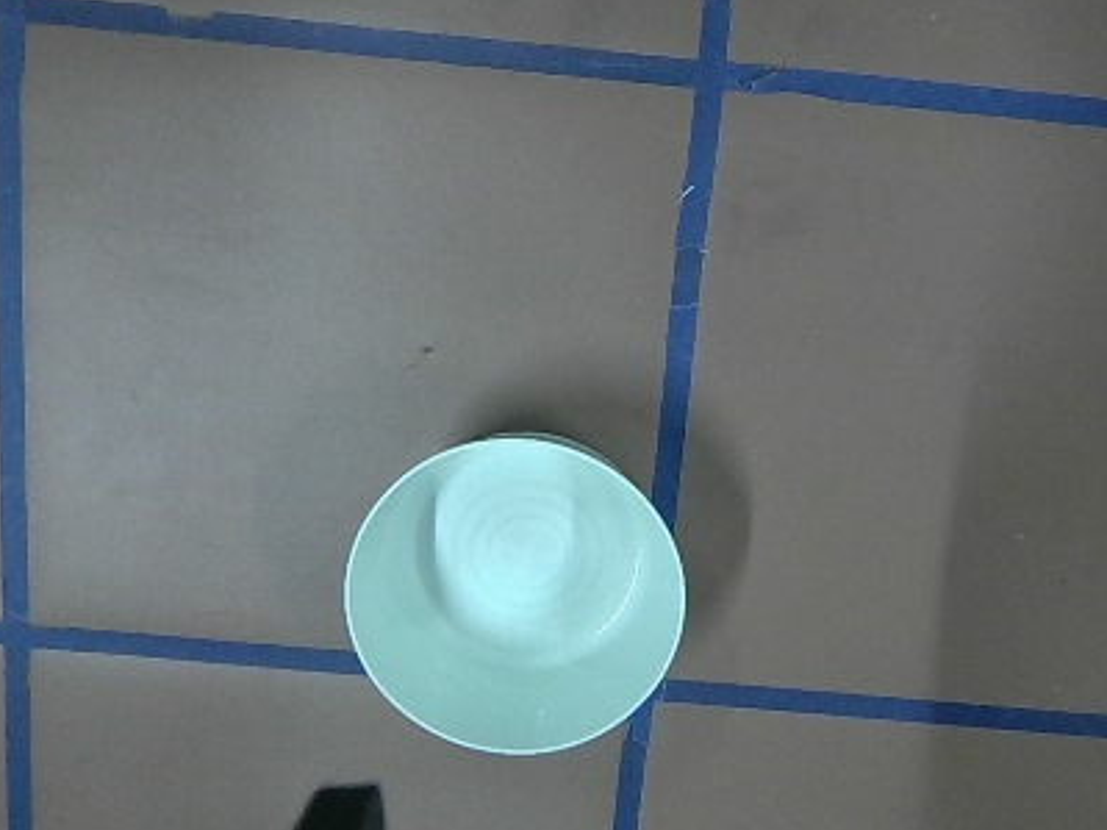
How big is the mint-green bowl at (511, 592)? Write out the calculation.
Real size ~ 12.0 cm
Edge pixels: (398, 480), (630, 712)
Size in pixels = sqrt((630 - 398)**2 + (712 - 480)**2) = 328 px
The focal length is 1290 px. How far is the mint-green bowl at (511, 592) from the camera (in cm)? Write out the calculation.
Distance = focal length * real size / size in pixels = 1290 * 12.0 / 328 = 47.2 cm
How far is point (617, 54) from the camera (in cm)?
45.5
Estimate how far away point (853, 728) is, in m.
0.516
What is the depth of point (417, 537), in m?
0.487
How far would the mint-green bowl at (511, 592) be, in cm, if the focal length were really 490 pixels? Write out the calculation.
Distance = focal length * real size / size in pixels = 490 * 12.0 / 328 = 17.9 cm
